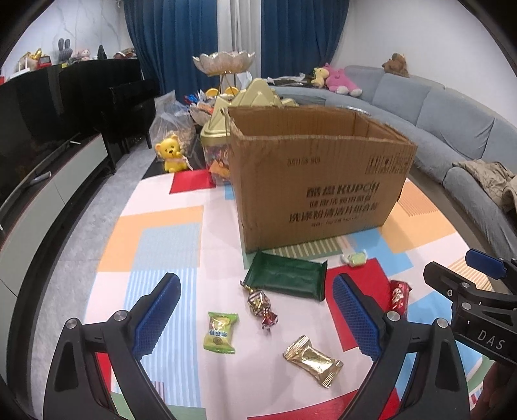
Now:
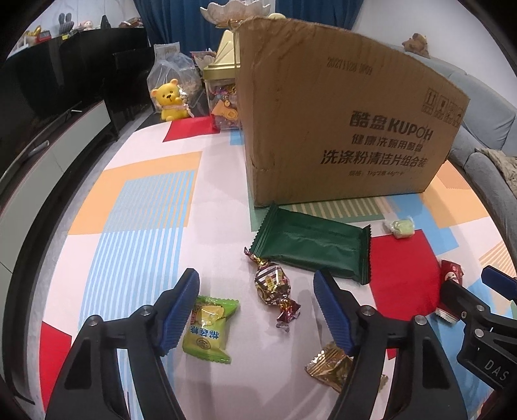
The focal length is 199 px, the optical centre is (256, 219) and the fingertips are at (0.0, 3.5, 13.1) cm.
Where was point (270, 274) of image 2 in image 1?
[256, 296]
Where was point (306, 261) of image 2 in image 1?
[281, 287]
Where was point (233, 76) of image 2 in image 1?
[225, 143]
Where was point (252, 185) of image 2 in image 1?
[243, 238]
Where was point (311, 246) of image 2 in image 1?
[284, 278]
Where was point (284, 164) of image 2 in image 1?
[263, 225]
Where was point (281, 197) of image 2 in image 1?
[264, 244]
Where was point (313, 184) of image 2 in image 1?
[286, 235]
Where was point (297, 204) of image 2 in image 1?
[276, 248]
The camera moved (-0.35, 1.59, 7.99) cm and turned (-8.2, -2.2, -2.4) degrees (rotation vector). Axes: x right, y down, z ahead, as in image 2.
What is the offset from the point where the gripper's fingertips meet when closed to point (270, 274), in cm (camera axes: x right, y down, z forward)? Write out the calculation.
Same point in image 1: (256, 296)
Lens distortion: small
Corrected for the turn = (256, 296) rotated by (8.2, 2.2, 2.4) degrees = (261, 265)
Disparity in x = 261 - 270 = -9 px, too small to triangulate
Estimated depth: about 12.3 cm
Right of the camera = (x - centre x) * depth / focal length = (270 - 256) * 12.3 / 199 = 0.9 cm
Down from the camera = (y - centre y) * depth / focal length = (274 - 219) * 12.3 / 199 = 3.4 cm
From the fingertips = (right, down, depth) - fingertips = (0.9, 3.4, 12.3) - (0.0, 3.5, 13.1) = (0.9, -0.1, -0.8) cm
Would closing now pinch that exact spot? yes
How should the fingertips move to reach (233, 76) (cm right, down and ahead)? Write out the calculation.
Same point in image 1: (225, 143)
Lens distortion: too large to triangulate
Estimated depth: about 21.3 cm
Right of the camera: about -3.0 cm
Down from the camera: about -18.9 cm
From the fingertips = (right, down, depth) - fingertips = (-3.0, -18.9, 21.3) - (0.0, 3.5, 13.1) = (-3.0, -22.4, 8.2) cm
Would closing now pinch that exact spot? no
